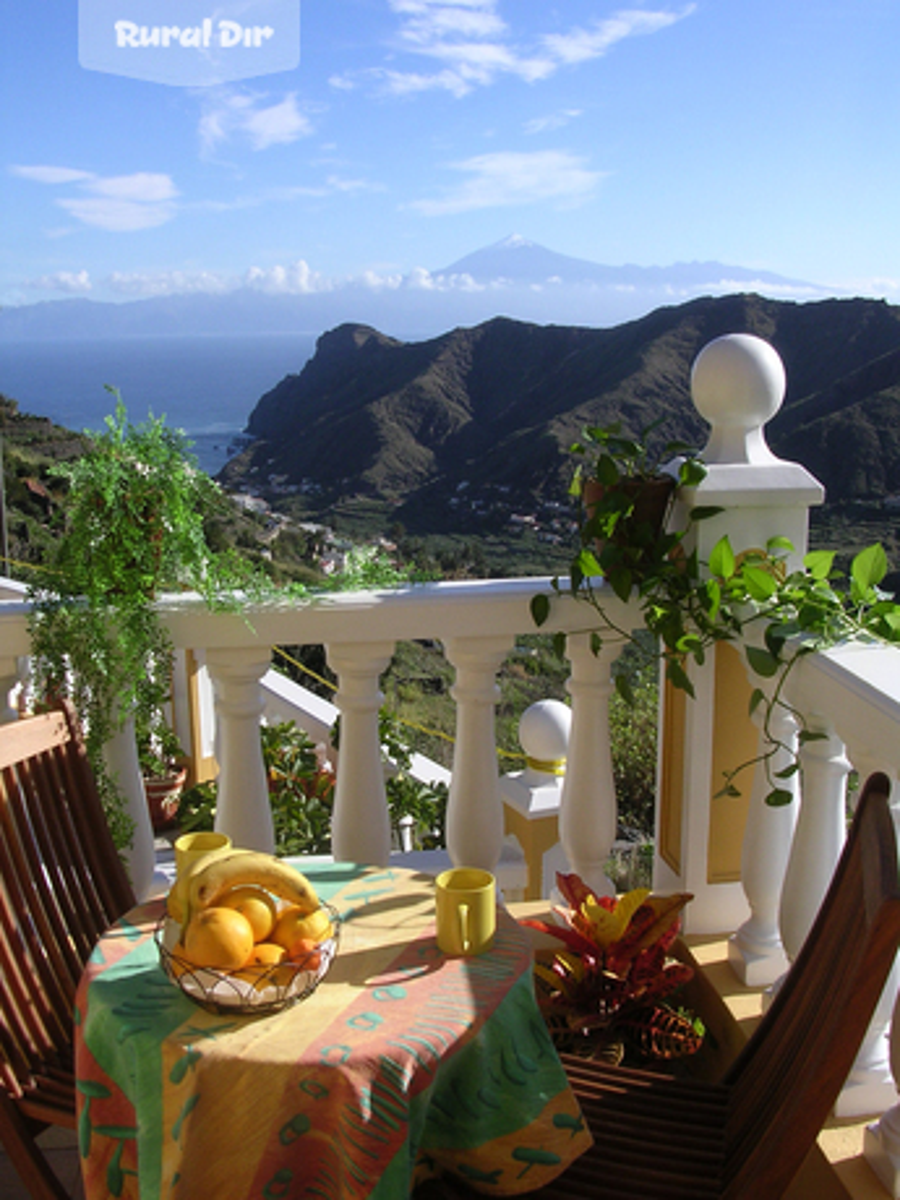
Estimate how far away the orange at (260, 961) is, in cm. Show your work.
Opposite edges: (235, 977), (284, 949)
Physical span ≈ 6.7 cm
Span in the image = √((284 − 235)² + (977 − 949)²) = 56 px
Focal length ≈ 940 px
Depth = focal length × physical span ÷ span in the image = 940 × 6.7 ÷ 56 = 112.5 cm
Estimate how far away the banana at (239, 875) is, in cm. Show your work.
Opposite edges: (184, 892), (311, 884)
Physical span ≈ 16.2 cm
Span in the image = √((311 − 184)² + (892 − 884)²) = 127 px
Depth = focal length × physical span ÷ span in the image = 940 × 16.2 ÷ 127 = 119.9 cm
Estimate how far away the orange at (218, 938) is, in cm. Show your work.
Opposite edges: (183, 942), (254, 942)
Physical span ≈ 8.4 cm
Span in the image = 254 − 183 = 71 px
Depth = focal length × physical span ÷ span in the image = 940 × 8.4 ÷ 71 = 111.2 cm
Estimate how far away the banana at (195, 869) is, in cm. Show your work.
Opposite edges: (228, 840), (167, 911)
Physical span ≈ 12.2 cm
Span in the image = √((228 − 167)² + (911 − 840)²) = 94 px
Depth = focal length × physical span ÷ span in the image = 940 × 12.2 ÷ 94 = 122.0 cm
